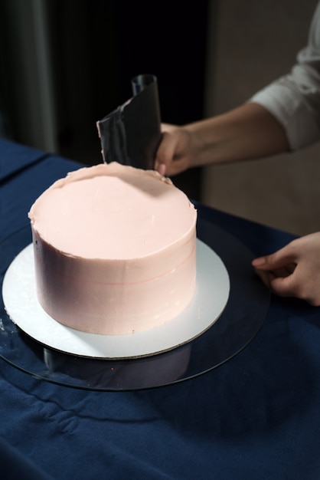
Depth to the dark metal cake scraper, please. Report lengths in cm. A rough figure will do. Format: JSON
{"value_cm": 97}
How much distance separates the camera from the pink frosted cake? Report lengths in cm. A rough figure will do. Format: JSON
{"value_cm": 84}
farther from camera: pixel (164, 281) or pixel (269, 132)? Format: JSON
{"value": "pixel (269, 132)"}
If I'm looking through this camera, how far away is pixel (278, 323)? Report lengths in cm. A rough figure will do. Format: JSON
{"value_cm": 90}
